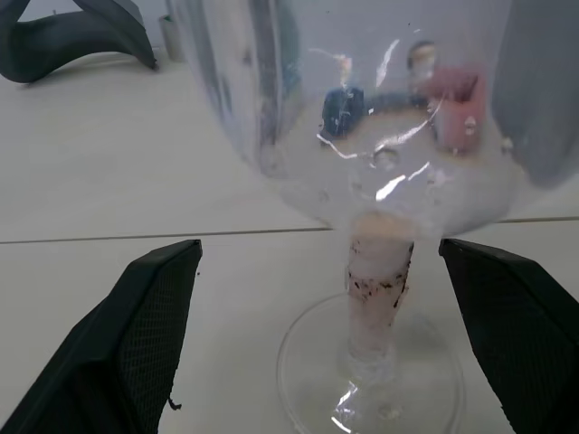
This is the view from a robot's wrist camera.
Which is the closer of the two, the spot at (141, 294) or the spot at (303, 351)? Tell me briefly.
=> The spot at (141, 294), by the look of it.
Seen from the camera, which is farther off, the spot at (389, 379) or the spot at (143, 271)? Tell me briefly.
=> The spot at (389, 379) is deeper.
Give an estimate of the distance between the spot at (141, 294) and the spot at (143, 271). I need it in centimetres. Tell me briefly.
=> Looks like 0.8 cm.
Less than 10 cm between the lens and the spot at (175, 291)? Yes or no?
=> Yes
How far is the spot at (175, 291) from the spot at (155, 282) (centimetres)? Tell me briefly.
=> I get 1.1 cm.
